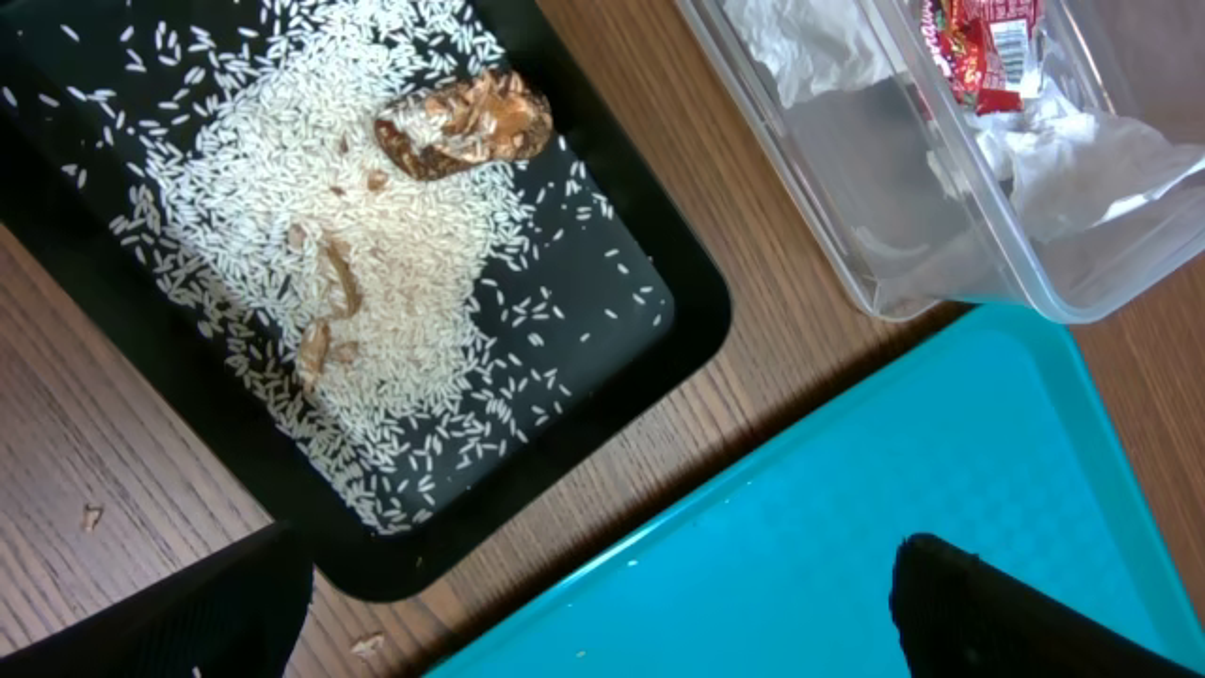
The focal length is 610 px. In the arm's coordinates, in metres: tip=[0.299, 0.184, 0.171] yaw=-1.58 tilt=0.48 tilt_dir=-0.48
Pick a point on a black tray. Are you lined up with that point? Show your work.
Black tray: pixel (383, 567)
Where the gripper would land: (511, 405)
Offset right in the picture ≈ -0.051 m
Offset up in the picture ≈ -0.060 m
Picture right, in the arm's axes = (cos(yaw), sin(yaw)) = (cos(-1.58), sin(-1.58)) = (-0.009, -1.000)
Picture up, in the arm's axes = (-sin(yaw), cos(yaw)) = (1.000, -0.009)
Move = offset right × picture right + offset up × picture up = -0.051 × (-0.009, -1.000) + (-0.060) × (1.000, -0.009) = (-0.060, 0.052) m
Goal = tip + move = (0.299, 0.184) + (-0.060, 0.052) = (0.239, 0.236) m
Length of the move = √((-0.060)² + 0.052²) = 0.079 m
Lined up (within 0.02 m)? 0.079 ≥ 0.02, so no
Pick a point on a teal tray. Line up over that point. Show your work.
Teal tray: pixel (964, 451)
Where the gripper would land: (511, 405)
Offset right in the picture ≈ 0.235 m
Offset up in the picture ≈ -0.029 m
Picture right, in the arm's axes = (cos(yaw), sin(yaw)) = (cos(-1.58), sin(-1.58)) = (-0.009, -1.000)
Picture up, in the arm's axes = (-sin(yaw), cos(yaw)) = (1.000, -0.009)
Move = offset right × picture right + offset up × picture up = 0.235 × (-0.009, -1.000) + (-0.029) × (1.000, -0.009) = (-0.031, -0.235) m
Goal = tip + move = (0.299, 0.184) + (-0.031, -0.235) = (0.268, -0.051) m
Length of the move = √((-0.031)² + (-0.235)²) = 0.237 m
Already lined up (within 0.02 m)? 0.237 ≥ 0.02, so no
